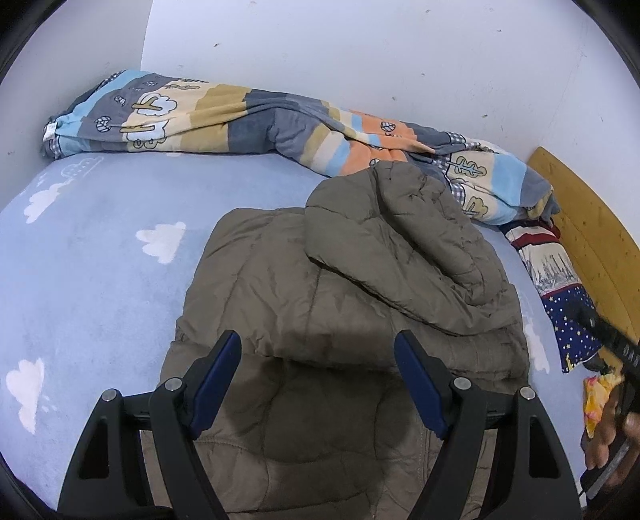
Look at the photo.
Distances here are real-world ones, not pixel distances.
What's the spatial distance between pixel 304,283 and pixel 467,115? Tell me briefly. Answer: Estimated: 111.1 centimeters.
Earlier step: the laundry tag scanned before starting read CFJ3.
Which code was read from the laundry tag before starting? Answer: CFJ3
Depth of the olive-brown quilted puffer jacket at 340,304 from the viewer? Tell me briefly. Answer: Roughly 21.1 centimeters from the viewpoint.
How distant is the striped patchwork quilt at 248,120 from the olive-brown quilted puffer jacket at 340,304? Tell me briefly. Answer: Looks like 45.4 centimeters.
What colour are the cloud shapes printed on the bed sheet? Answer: White
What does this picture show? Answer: A gripper's two dark jaws reach over a bed where a puffy quilted item lies on a cloud-print sheet, with a colourful patterned cover bunched along the wall.
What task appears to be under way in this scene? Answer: A puffy quilted item on a bed seems to be being folded or arranged with grippers.
